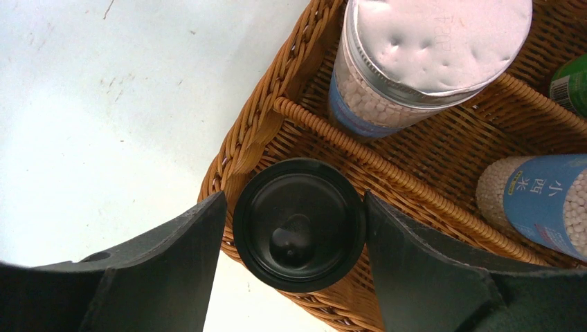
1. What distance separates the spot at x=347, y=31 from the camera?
10.6 cm.
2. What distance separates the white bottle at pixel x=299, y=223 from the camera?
13.2 cm.
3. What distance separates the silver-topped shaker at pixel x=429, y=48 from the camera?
9.5 cm.
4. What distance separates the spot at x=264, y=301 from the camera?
26.2 cm.
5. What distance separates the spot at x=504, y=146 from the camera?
23.6 cm.
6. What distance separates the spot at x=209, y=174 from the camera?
20.1 cm.
